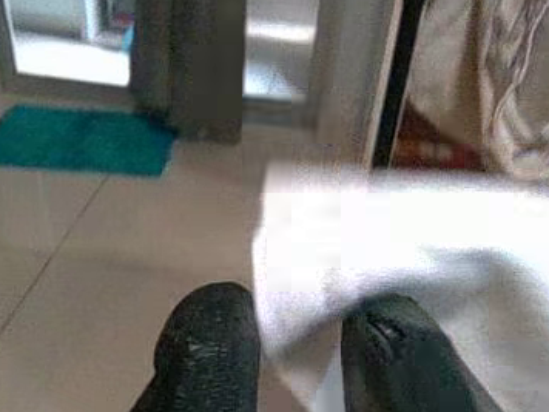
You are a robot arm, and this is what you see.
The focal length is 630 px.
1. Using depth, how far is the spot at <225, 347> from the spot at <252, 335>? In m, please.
0.005
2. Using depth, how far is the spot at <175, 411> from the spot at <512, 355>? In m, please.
0.055
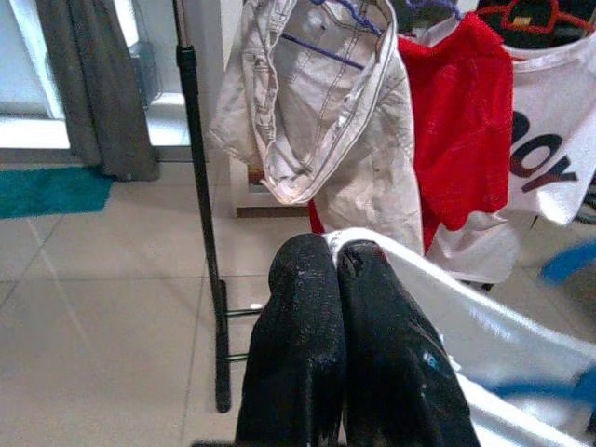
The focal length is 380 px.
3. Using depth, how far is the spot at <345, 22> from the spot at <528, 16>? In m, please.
0.347
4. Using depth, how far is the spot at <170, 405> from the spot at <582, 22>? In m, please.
1.096
